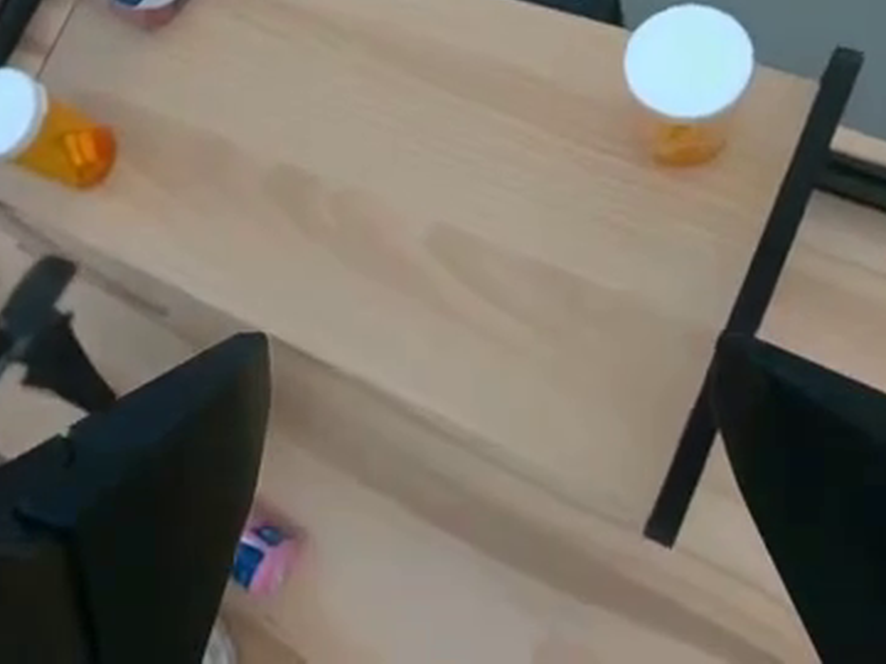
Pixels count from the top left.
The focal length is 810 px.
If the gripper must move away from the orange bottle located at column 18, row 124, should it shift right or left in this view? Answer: right
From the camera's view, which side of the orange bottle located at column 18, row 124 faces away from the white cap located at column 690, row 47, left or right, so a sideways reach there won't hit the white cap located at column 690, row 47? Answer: left
